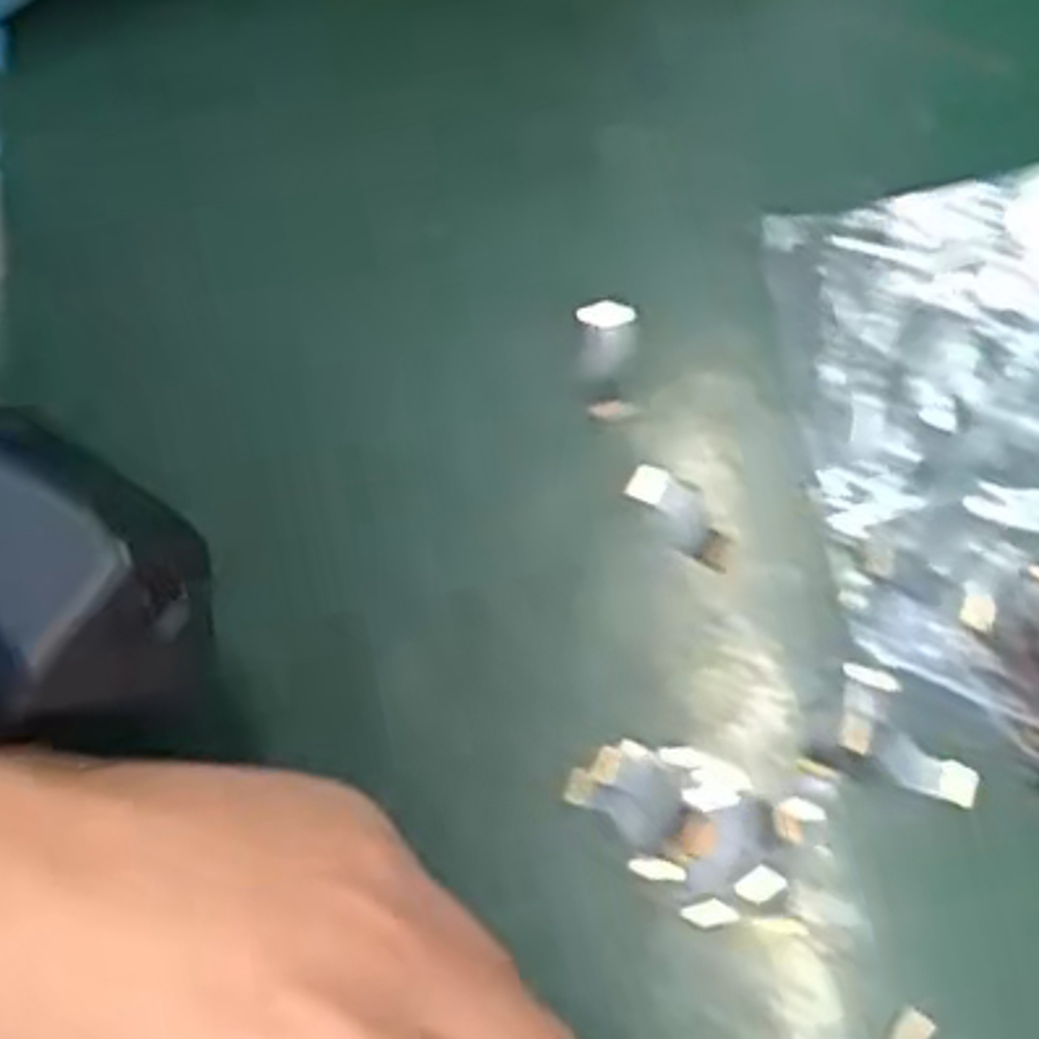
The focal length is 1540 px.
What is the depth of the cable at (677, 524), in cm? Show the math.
Opposite edges: (636, 467), (726, 564)
True span: about 2.9 cm
Span in pixels = sqrt((726 - 636)^2 + (564 - 467)^2) = 132 px
Depth = focal length * true span / span in pixels = 1540 * 2.9 / 132 = 33.8 cm
